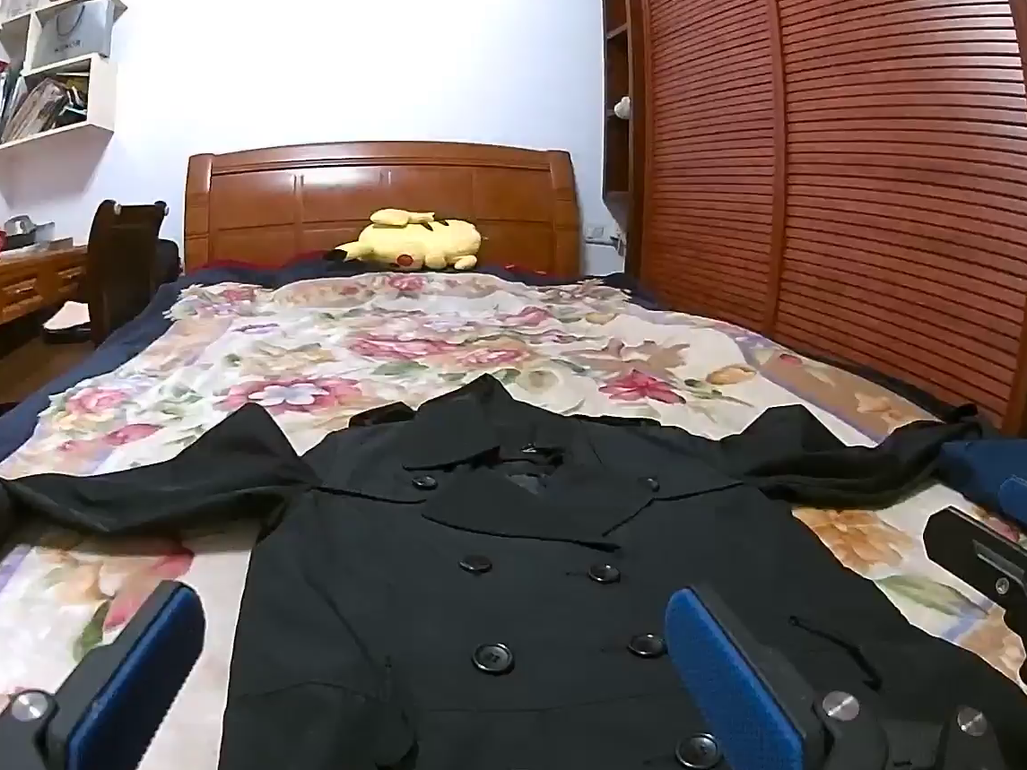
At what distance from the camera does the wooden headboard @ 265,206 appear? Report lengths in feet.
~5.9 ft
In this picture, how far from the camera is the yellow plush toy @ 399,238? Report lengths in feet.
~5.6 ft
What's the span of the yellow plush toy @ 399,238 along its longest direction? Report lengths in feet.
~1.3 ft
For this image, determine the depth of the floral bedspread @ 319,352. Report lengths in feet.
~3.3 ft
